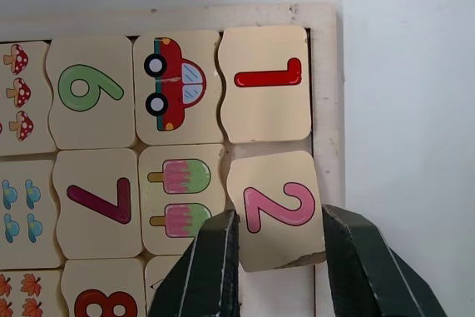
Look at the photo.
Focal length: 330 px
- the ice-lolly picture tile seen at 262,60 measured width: 26 millimetres.
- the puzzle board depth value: 102 millimetres.
